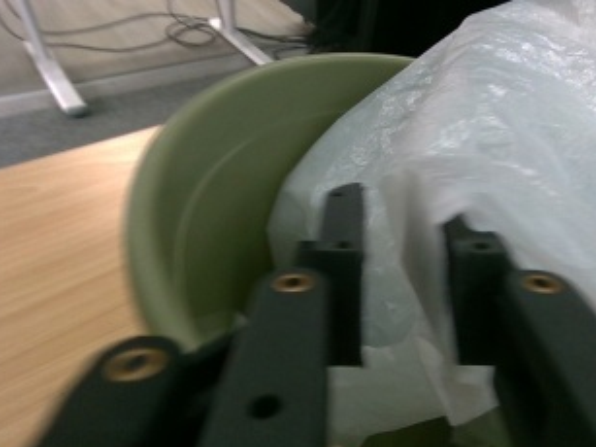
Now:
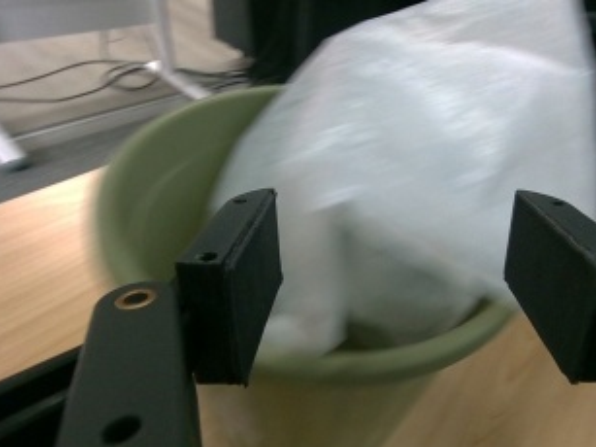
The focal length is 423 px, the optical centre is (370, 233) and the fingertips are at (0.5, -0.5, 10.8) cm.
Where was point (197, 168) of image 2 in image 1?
[263, 144]
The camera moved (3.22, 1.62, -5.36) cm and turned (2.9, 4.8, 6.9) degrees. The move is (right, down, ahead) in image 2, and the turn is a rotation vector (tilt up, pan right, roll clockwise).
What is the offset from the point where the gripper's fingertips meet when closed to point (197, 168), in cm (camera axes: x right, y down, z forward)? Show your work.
Match in image 1: (263, 144)
Lens distortion: small
Without the rotation = (263, 144) rotated by (-2.9, -4.8, -6.9) degrees = (217, 180)
Shift in x = 217 - 197 = 20 px
Pixels from centre = 217 - 370 = -153 px
Depth = (focal length · move right - pixels from centre · move ahead) / shift = (423 · 3.22 - (-153) · (-5.36)) / 20 = (1362.06 - 820.08) / 20 = 541.98 / 20 = 27.1 cm
Right of the camera ≈ -11.2 cm
Down from the camera ≈ -4.2 cm
From the fingertips = (right, down, depth) - fingertips = (-11.2, -4.2, 27.1) - (0.5, -0.5, 10.8) = (-11.7, -3.7, 16.3) cm
Between the fingers? no
